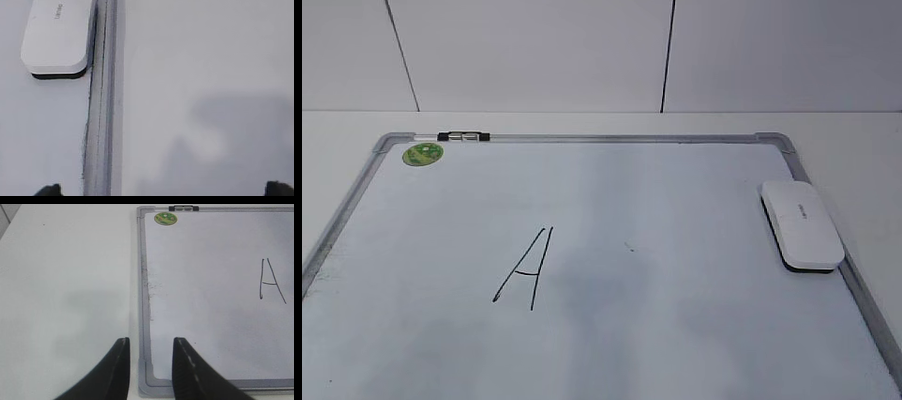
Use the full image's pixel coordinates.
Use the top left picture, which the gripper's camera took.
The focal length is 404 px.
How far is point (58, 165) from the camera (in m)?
0.345
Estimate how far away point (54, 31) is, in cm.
39.7
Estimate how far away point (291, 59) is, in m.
0.423
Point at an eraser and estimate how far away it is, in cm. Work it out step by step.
Position in the image: (59, 27)
Edges: (27, 22), (92, 30)
Apparent span = √((92 − 27)² + (30 − 22)²) = 65 px
True span ≈ 6.4 cm
Depth = focal length × true span / apparent span = 404 × 6.4 / 65 = 39.8 cm
